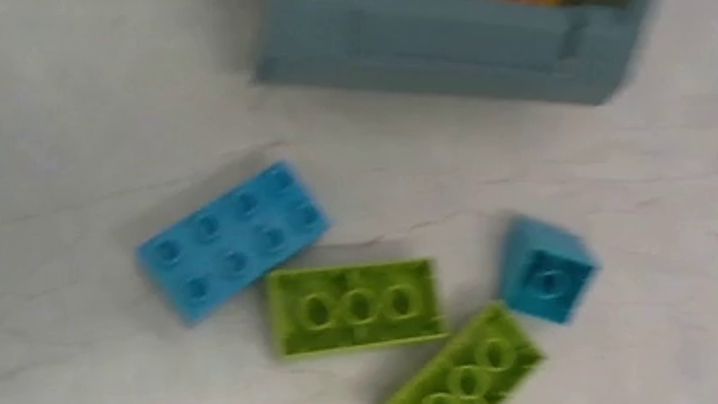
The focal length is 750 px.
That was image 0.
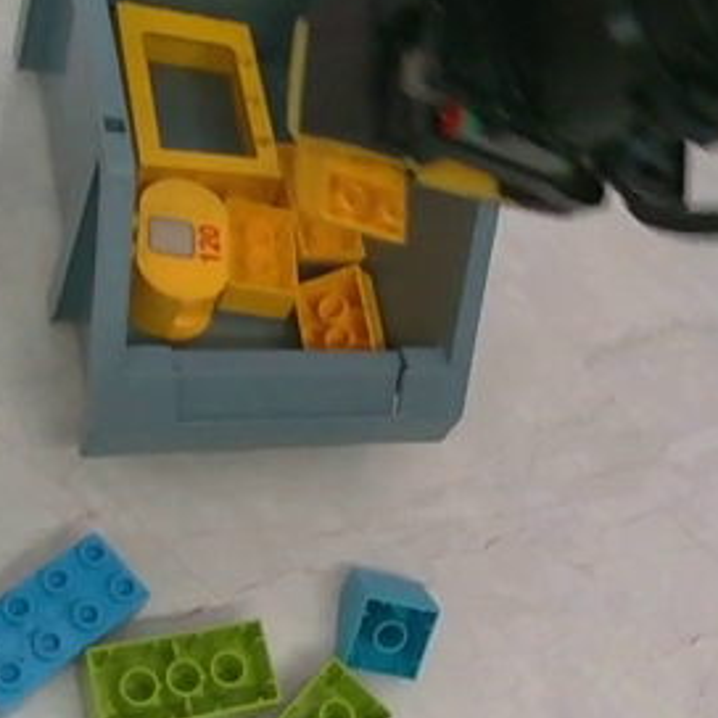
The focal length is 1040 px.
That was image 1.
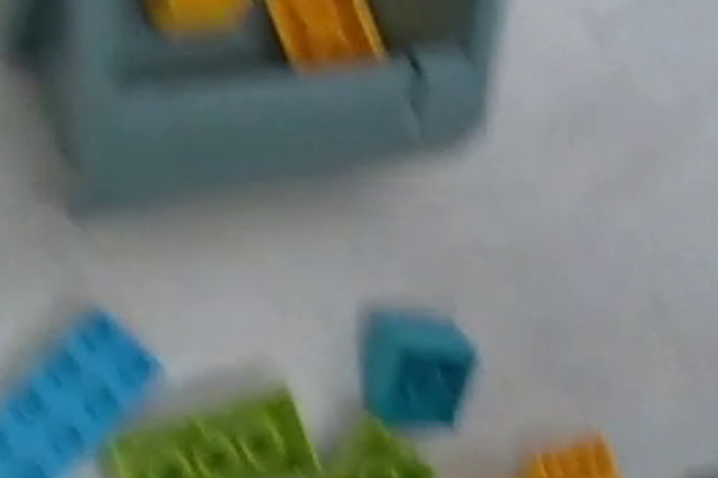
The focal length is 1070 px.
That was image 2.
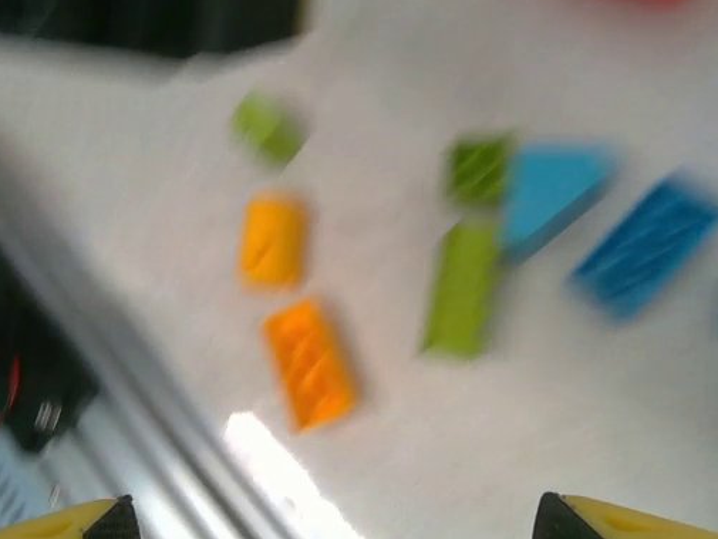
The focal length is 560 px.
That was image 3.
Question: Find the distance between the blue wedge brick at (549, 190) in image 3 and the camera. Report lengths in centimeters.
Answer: 25.3 centimeters.

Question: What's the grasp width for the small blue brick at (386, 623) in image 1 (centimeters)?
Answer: 3.8 centimeters.

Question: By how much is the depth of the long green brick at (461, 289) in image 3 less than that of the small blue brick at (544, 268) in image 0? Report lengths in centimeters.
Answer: 4.9 centimeters.

